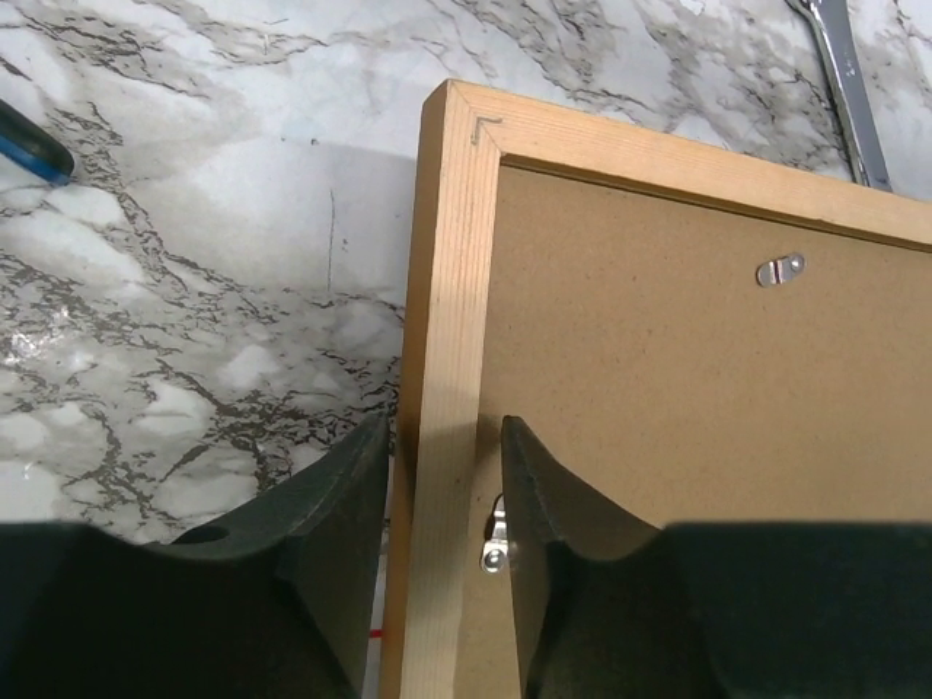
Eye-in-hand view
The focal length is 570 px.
<question>What's the straight-line gap from fingertip to the small metal clip located at (490, 554) in cm? Return JSON.</question>
<answer>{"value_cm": 3.8}</answer>
<question>What's the straight-line gap from fingertip to the screwdriver located at (26, 144) in cm? Return JSON.</question>
<answer>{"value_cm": 12.4}</answer>
